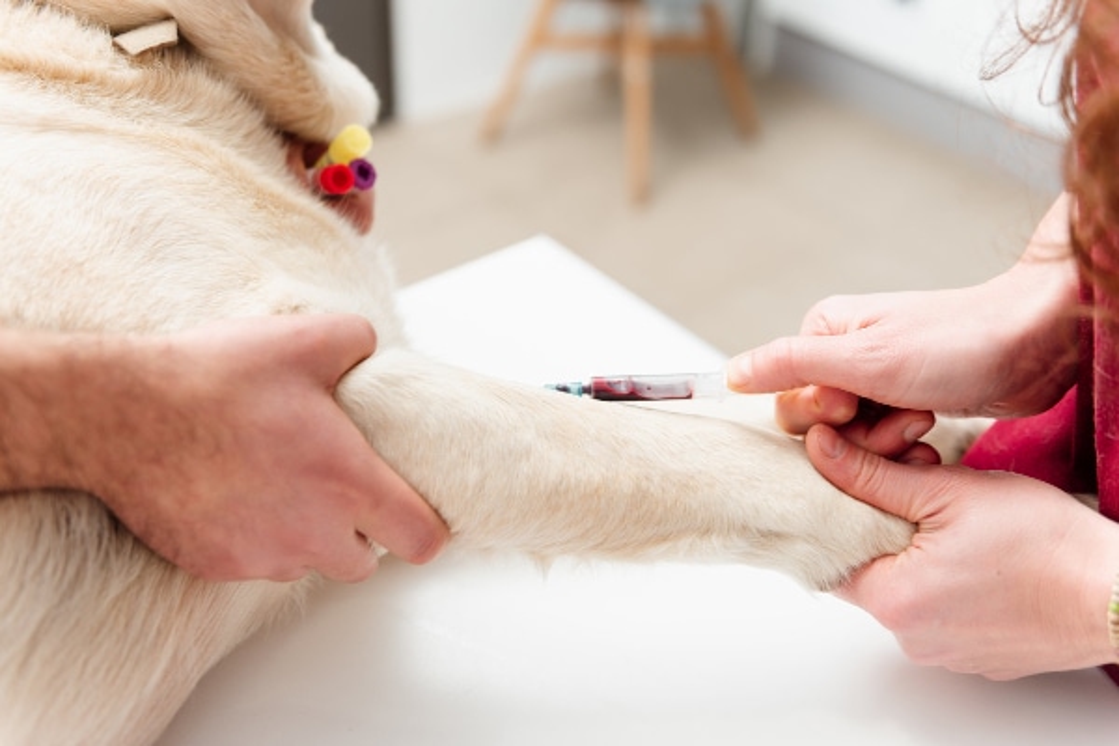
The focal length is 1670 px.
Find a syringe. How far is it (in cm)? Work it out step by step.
Position in the image: (649, 386)
Opposite edges: (547, 386), (726, 385)
Span in the image = √((726 − 547)² + (386 − 385)²) = 179 px
True span ≈ 7.0 cm
Distance from the camera = focal length × true span / span in the image = 1670 × 7.0 / 179 = 65.3 cm
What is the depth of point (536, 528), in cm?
56.9
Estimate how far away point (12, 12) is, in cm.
61.3
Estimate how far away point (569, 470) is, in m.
0.567
